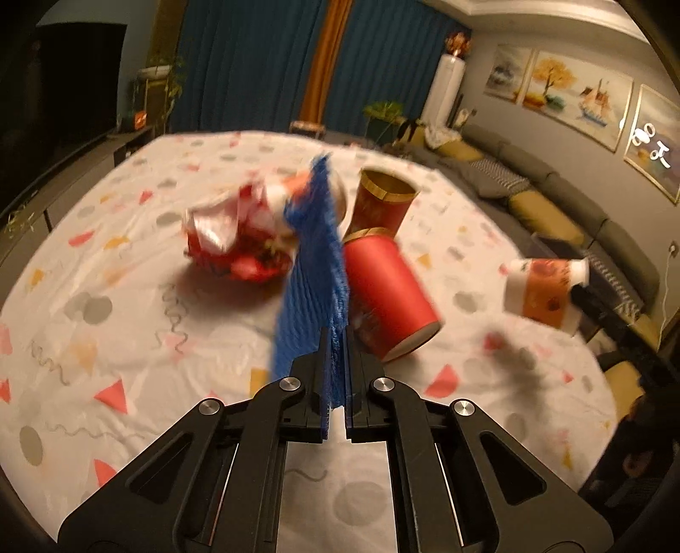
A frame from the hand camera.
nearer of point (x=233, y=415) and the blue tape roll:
no blue tape roll visible
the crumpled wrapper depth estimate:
0.172m
